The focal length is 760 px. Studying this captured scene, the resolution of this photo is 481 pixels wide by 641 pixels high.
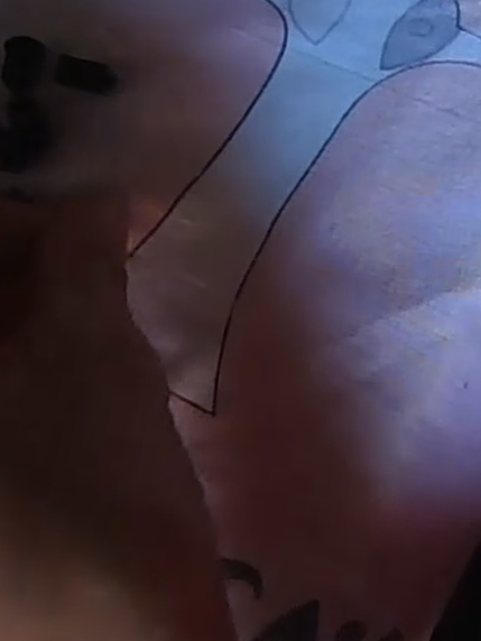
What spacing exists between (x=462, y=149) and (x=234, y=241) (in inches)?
2.59

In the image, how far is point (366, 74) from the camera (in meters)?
0.204

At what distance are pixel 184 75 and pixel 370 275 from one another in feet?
0.248

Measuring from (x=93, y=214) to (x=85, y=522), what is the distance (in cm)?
9.0

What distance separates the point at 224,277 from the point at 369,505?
2.57 inches

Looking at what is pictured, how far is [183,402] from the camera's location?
196 millimetres

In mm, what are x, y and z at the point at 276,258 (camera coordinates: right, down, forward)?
(9, -17, 198)

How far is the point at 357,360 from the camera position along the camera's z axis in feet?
0.634

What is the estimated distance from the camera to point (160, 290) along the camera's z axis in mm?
200

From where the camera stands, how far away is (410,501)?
194 mm

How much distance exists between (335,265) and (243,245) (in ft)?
0.080

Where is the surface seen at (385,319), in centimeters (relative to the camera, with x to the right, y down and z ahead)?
(3.7, -0.1, 19.3)

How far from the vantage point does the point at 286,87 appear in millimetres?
204

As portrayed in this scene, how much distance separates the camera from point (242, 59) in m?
0.206

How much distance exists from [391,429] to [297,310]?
0.037 m

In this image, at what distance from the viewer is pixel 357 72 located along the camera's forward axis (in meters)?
0.204

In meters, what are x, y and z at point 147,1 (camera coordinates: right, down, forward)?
(-0.027, -0.093, 0.211)

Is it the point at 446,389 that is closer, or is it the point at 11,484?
the point at 11,484

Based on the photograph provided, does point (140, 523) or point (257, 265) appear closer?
point (140, 523)

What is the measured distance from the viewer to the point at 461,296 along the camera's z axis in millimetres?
193
